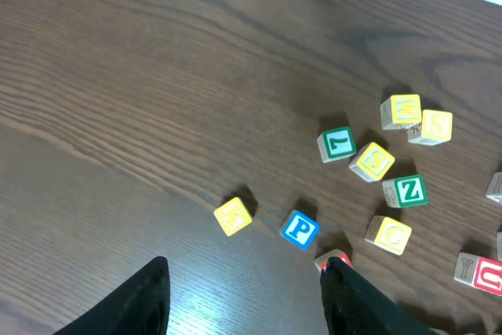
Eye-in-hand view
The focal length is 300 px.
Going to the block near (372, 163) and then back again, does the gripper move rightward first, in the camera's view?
Yes
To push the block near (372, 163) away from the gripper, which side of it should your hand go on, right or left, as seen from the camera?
Left
